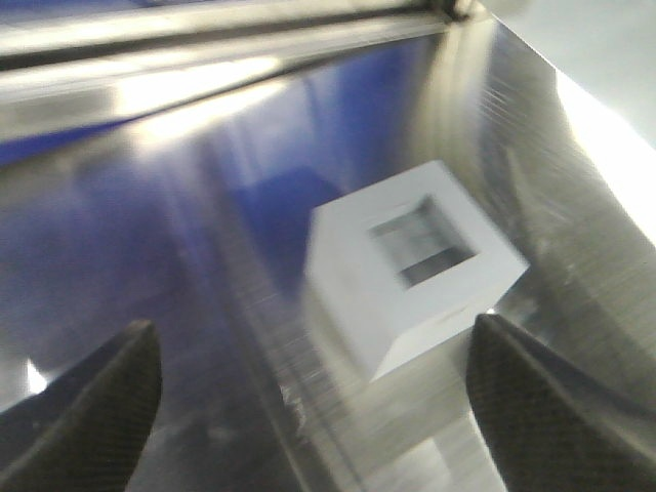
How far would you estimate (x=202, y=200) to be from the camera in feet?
1.312

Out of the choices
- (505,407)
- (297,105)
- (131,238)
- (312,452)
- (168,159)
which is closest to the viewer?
(505,407)

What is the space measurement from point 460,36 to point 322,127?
0.704ft

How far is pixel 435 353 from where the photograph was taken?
0.337m

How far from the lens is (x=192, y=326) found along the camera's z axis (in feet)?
1.105

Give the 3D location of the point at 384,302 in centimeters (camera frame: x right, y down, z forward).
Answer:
(3.7, 4.3, 27.3)

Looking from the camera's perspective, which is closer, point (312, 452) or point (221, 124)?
point (312, 452)

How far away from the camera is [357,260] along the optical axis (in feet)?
0.944

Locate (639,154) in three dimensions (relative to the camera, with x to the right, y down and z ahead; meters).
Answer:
(0.299, -0.064, 0.475)

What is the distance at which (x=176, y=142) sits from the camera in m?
0.433

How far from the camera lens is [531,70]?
529 millimetres

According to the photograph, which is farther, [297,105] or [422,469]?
[297,105]

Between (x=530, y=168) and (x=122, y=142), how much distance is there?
0.353m

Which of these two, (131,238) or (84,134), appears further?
(84,134)

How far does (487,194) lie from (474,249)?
14.5cm

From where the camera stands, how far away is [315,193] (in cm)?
41.2

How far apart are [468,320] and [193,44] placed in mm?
338

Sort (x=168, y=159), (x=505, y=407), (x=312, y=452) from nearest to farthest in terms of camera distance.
1. (x=505, y=407)
2. (x=312, y=452)
3. (x=168, y=159)

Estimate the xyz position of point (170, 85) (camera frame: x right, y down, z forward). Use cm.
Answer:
(-12.7, -12.0, 44.4)

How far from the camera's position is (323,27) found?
0.521 m

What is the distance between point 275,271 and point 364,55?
0.888ft

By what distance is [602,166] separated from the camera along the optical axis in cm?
46.0

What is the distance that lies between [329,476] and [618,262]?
0.911 feet
